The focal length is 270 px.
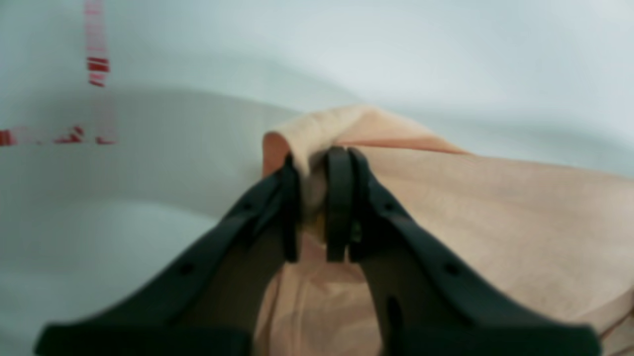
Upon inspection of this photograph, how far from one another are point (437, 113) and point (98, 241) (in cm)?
21.9

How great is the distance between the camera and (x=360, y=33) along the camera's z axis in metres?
0.17

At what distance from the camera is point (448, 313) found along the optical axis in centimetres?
5.3

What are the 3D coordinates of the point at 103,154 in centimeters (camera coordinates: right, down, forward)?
(-11.9, -1.5, 14.5)

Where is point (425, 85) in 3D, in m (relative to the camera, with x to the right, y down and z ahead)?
(0.068, -0.063, 0.177)

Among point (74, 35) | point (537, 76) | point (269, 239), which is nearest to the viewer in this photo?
point (269, 239)

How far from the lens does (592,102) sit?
207mm

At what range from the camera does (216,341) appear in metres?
0.04

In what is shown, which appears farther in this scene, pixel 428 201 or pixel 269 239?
pixel 428 201

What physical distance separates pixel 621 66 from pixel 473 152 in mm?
152

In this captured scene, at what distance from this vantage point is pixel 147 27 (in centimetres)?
14.4

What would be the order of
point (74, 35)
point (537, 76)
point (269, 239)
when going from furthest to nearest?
point (537, 76)
point (74, 35)
point (269, 239)

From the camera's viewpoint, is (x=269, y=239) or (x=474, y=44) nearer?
(x=269, y=239)

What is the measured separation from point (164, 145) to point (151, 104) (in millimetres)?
23

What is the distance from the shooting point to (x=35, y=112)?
0.453 ft

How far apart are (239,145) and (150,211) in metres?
0.06

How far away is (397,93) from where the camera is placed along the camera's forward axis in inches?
6.84

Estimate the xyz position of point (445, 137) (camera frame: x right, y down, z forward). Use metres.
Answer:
(0.084, -0.030, 0.183)

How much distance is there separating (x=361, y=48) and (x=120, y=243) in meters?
0.18

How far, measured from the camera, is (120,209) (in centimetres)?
14.9

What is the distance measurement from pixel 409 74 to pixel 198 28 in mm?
129

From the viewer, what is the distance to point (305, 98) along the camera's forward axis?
0.534 ft

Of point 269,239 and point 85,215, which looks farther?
point 85,215
